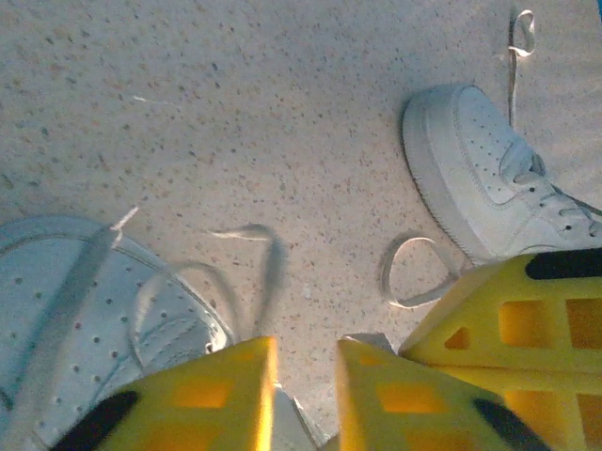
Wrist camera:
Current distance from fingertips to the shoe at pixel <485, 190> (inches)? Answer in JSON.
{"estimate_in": 9.2}

